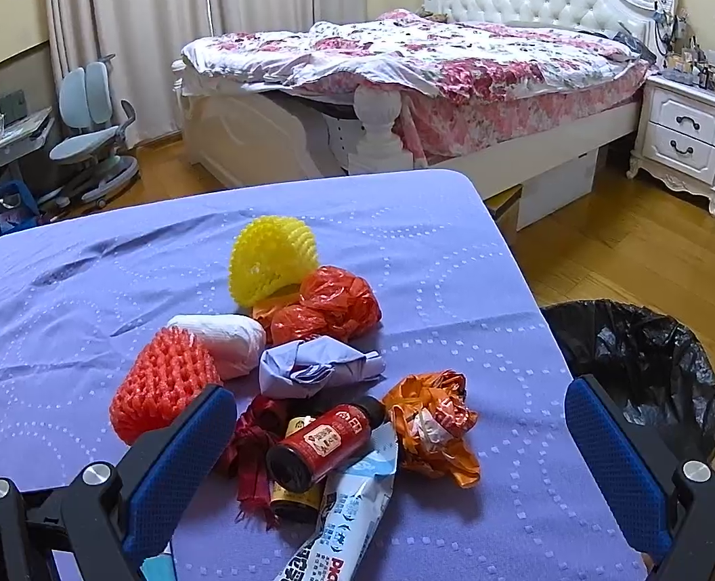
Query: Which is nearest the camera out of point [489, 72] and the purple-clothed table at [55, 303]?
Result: The purple-clothed table at [55, 303].
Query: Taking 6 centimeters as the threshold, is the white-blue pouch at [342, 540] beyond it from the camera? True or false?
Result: True.
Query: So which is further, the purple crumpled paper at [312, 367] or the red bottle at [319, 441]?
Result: The purple crumpled paper.
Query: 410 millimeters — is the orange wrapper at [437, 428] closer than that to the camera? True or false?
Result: True.
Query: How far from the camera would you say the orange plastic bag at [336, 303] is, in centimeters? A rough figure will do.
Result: 25 centimeters.
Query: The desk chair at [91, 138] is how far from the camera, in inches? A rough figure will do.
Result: 73 inches.
